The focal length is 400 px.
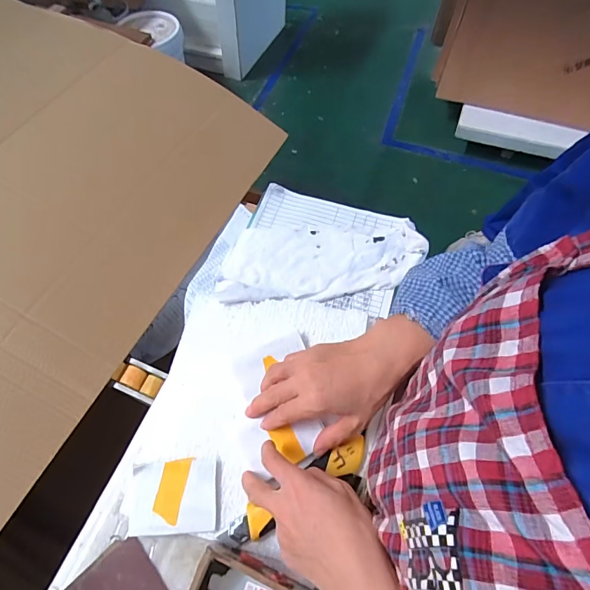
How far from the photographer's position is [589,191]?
0.879 ft

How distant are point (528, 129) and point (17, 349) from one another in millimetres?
2002

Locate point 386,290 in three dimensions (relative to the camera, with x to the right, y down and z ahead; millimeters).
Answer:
(114, -6, 524)

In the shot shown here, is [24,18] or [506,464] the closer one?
[506,464]

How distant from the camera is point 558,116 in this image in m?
1.743

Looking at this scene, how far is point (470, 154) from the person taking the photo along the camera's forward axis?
1.857 m

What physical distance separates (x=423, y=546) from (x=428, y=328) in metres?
0.185

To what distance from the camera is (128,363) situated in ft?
1.653

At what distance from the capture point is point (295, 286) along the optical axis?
51.8 cm

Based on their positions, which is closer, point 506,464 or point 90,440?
point 506,464

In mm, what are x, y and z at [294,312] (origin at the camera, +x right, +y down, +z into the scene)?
(-2, 20, 471)

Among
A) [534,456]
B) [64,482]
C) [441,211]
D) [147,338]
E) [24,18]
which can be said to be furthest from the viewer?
[441,211]

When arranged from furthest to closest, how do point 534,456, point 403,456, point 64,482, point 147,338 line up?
point 64,482
point 147,338
point 403,456
point 534,456

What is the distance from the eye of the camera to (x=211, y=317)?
1.523ft

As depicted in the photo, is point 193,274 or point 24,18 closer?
point 193,274

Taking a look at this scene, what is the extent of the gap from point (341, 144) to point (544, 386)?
5.963 ft

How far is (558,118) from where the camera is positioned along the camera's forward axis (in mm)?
1744

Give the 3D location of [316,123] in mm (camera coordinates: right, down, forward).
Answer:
(96, -833, 1959)

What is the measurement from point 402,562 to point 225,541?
0.209m

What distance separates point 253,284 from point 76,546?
32.9 centimetres

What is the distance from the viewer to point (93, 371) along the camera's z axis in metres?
0.483

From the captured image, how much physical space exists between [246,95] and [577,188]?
7.131 ft

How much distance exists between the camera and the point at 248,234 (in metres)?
0.554
